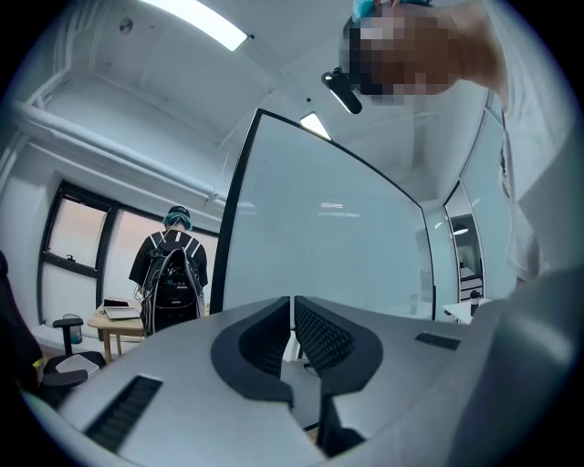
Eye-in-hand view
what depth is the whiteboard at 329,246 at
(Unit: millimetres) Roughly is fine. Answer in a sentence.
In this image, the depth of the whiteboard at 329,246 is roughly 309 millimeters.
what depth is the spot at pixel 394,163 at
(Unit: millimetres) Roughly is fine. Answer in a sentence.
In this image, the depth of the spot at pixel 394,163 is roughly 2209 millimeters.
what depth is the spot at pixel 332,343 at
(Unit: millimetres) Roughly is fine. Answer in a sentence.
In this image, the depth of the spot at pixel 332,343 is roughly 65 millimeters.
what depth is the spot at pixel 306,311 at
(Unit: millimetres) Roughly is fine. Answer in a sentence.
In this image, the depth of the spot at pixel 306,311 is roughly 91 millimeters.
